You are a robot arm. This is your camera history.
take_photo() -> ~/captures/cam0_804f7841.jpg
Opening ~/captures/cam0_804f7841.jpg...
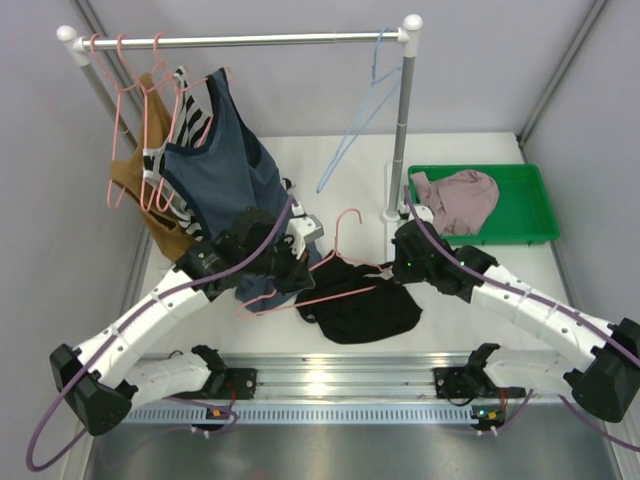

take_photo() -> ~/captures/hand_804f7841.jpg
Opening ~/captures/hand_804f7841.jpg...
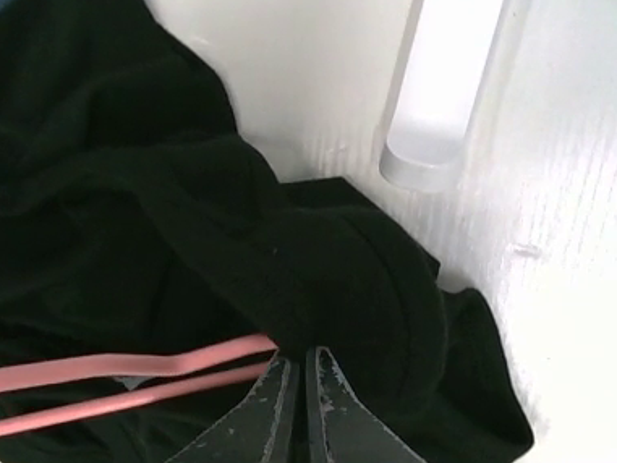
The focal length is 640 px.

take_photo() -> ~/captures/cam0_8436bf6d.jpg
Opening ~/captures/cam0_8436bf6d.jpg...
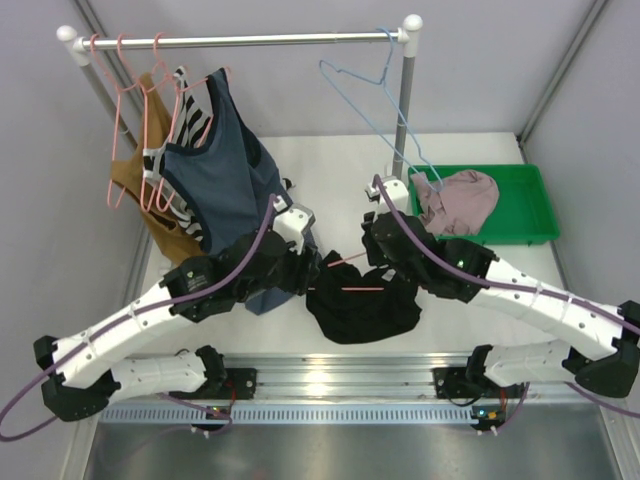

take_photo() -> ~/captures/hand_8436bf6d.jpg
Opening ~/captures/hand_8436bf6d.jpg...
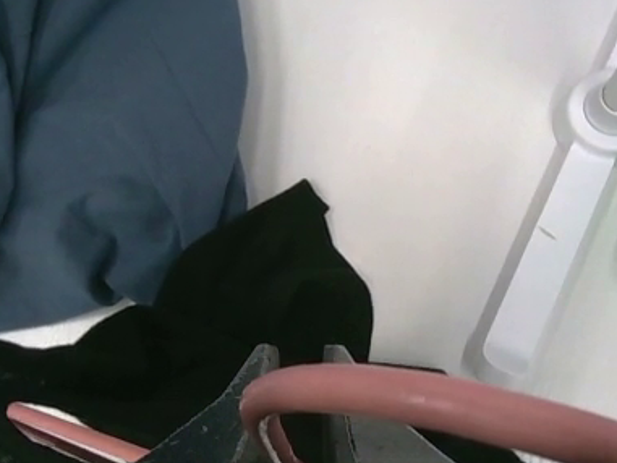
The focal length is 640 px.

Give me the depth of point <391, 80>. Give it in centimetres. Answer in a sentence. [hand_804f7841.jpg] From where the picture was taken, point <391, 80> is about 26.6 centimeters away.
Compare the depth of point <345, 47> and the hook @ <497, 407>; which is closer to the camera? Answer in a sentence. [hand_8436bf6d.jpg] Of point <345, 47> and the hook @ <497, 407>, the one in front from the camera's view is the hook @ <497, 407>.
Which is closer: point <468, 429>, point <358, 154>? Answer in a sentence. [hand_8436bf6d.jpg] Looking at point <468, 429> and point <358, 154>, the camera sits closer to point <468, 429>.
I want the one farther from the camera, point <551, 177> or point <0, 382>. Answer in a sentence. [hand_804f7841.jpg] Looking at point <551, 177> and point <0, 382>, the one further back is point <551, 177>.
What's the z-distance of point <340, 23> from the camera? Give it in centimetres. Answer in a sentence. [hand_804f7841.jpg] The camera sees point <340, 23> at a depth of 26.8 centimeters.
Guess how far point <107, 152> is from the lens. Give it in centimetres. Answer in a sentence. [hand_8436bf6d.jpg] The estimated depth of point <107, 152> from the camera is 40.7 centimeters.
